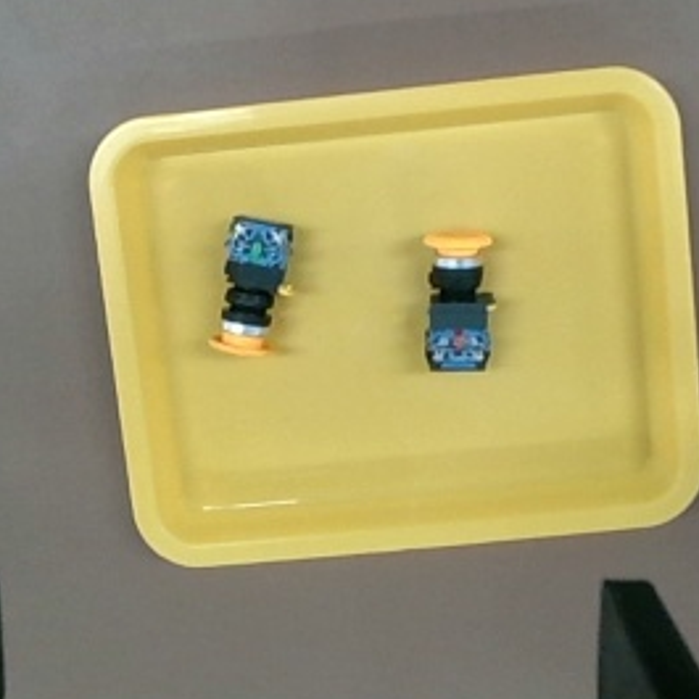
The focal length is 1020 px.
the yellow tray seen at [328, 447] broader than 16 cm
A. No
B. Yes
B

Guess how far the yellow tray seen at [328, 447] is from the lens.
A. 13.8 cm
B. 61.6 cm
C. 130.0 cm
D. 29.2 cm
B

